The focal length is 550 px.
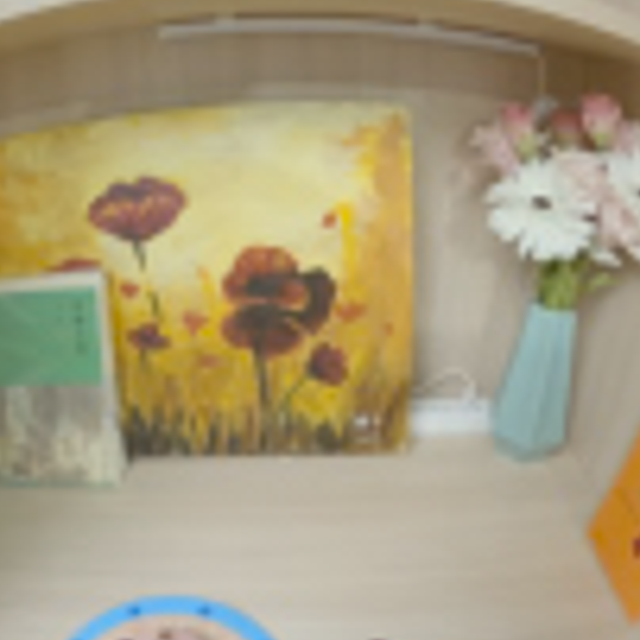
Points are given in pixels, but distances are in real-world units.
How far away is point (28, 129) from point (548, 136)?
577 millimetres

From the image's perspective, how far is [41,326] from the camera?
0.542 meters

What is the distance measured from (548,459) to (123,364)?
20.98 inches

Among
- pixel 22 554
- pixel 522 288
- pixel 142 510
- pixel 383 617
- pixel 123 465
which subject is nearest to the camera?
pixel 383 617

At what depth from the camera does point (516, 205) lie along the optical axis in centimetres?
50.9

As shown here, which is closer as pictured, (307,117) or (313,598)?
(313,598)

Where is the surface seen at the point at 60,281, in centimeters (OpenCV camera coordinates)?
(-26.9, -4.9, 54.0)

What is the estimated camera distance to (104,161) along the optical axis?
548 millimetres

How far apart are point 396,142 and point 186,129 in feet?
0.702

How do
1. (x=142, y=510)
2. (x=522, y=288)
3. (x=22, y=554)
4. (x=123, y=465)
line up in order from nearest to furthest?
(x=22, y=554) < (x=142, y=510) < (x=123, y=465) < (x=522, y=288)

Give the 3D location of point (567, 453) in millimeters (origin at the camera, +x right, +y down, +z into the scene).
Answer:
(329, 157, 663)

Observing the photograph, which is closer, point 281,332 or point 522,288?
point 281,332

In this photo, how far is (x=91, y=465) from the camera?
0.579m

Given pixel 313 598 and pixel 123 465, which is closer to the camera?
pixel 313 598

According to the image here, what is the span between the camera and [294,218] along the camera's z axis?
0.575 m

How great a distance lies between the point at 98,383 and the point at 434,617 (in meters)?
0.417

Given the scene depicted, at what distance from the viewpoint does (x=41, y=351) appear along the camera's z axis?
54.7cm

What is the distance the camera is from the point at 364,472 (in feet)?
2.050

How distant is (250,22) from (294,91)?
0.324 ft

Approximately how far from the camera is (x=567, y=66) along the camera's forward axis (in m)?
0.568

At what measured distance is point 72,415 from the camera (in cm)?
56.5

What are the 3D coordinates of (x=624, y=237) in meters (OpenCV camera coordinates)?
(0.293, -0.093, 0.471)
